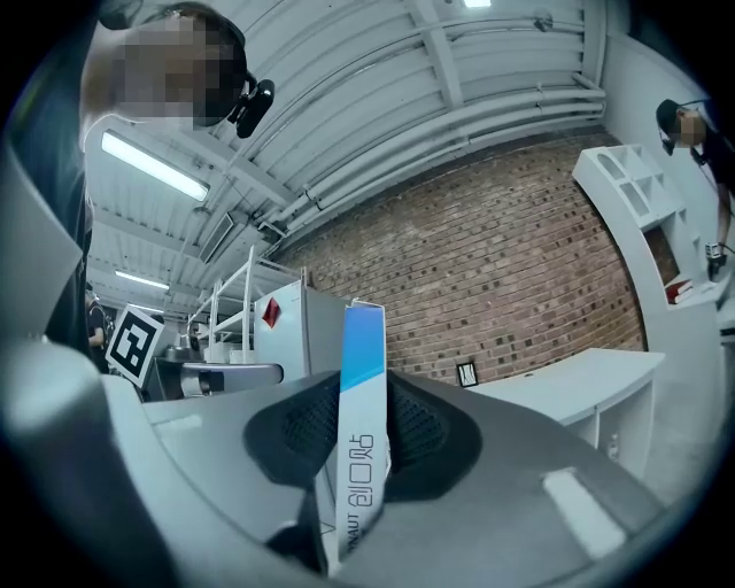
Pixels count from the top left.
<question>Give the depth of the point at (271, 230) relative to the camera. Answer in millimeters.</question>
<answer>About 2026mm from the camera.</answer>
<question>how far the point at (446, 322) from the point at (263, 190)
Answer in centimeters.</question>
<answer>roughly 205.6cm</answer>
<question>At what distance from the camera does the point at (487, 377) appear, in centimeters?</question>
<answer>Approximately 88.5cm.</answer>
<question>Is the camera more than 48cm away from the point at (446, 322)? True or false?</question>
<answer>true</answer>
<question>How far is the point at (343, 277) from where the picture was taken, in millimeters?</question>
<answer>Estimated at 1612mm.</answer>
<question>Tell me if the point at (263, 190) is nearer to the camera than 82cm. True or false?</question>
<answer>false</answer>
